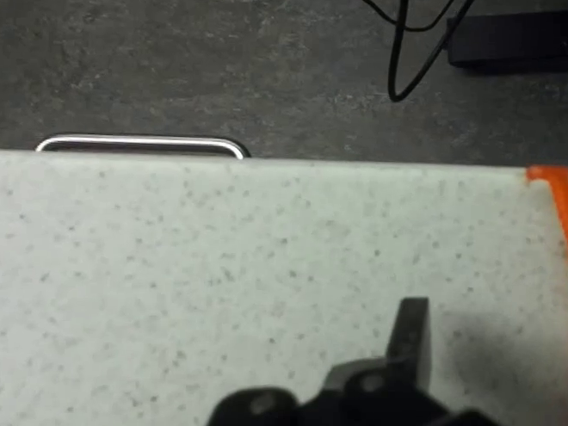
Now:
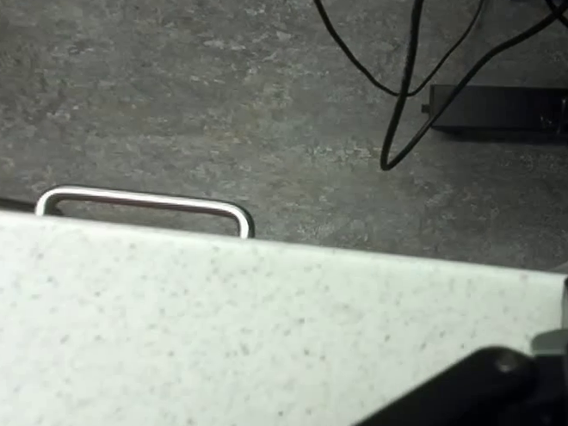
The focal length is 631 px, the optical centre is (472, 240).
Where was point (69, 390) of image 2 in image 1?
[55, 330]
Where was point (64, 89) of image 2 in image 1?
[84, 58]
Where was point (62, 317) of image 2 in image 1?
[38, 256]
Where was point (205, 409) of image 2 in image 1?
[193, 340]
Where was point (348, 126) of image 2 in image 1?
[367, 70]
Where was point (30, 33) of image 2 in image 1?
[45, 4]
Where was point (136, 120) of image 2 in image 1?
[157, 84]
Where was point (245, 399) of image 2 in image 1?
[234, 328]
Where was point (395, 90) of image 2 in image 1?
[411, 29]
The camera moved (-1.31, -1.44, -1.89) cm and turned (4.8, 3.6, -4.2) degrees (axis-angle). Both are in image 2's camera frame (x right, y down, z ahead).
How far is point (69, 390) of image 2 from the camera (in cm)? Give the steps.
Same point in image 1: (55, 330)
Lens distortion: small
With the camera's turn undone = (55, 330) rotated by (-4.8, -3.6, 4.2) degrees = (-19, 356)
Disparity in x = -19 − 69 = -88 px
Pixels from centre = -19 − 472 = -491 px
Depth = (focal length × move right − pixels from centre × move ahead) ÷ disparity = (631 × (-1.31) − (-491) × (-1.89)) ÷ (-88) = (-826.61 − 927.99) ÷ (-88) = -1754.6 ÷ (-88) = 19.9 cm
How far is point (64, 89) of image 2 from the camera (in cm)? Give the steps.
Same point in image 1: (84, 58)
Lens distortion: small
With the camera's turn undone = (84, 58) rotated by (-4.8, -3.6, 4.2) degrees = (50, 78)
Disparity in x = 50 − 64 = -14 px
Pixels from centre = 50 − 472 = -422 px
Depth = (focal length × move right − pixels from centre × move ahead) ÷ disparity = (631 × (-1.31) − (-422) × (-1.89)) ÷ (-14) = (-826.61 − 797.58) ÷ (-14) = -1624.19 ÷ (-14) = 116.0 cm
